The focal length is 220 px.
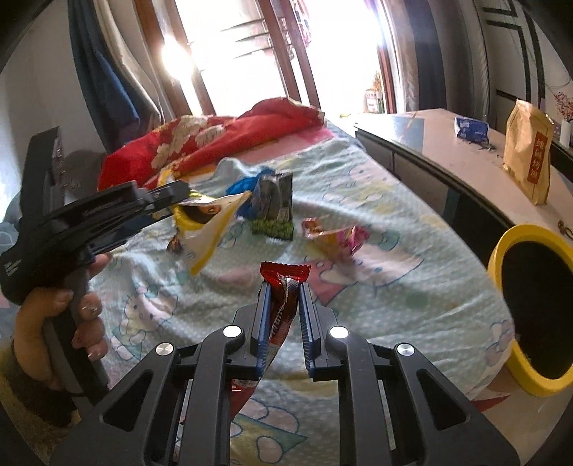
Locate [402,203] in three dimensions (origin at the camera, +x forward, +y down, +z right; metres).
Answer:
(0.228, -0.037, 0.137)

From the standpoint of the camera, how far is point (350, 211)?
0.238 meters

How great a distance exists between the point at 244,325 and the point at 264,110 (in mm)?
645

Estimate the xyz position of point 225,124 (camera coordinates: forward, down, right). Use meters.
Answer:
(0.592, -0.336, -0.182)

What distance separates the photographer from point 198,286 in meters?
0.216

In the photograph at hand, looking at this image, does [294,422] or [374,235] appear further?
[374,235]

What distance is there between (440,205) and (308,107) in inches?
19.74

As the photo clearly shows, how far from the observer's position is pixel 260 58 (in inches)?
48.14

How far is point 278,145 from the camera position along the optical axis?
0.480 metres

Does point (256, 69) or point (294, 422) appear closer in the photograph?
point (294, 422)

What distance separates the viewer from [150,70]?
3.077 ft

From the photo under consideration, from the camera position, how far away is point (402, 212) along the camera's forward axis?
0.216 meters

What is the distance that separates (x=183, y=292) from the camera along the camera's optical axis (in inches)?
8.53

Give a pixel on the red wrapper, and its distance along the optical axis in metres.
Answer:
(285, 287), 0.116 metres

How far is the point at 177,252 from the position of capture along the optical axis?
0.883ft

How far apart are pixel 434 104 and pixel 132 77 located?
2190mm

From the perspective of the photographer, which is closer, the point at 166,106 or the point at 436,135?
the point at 436,135

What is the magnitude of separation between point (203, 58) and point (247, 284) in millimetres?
1701
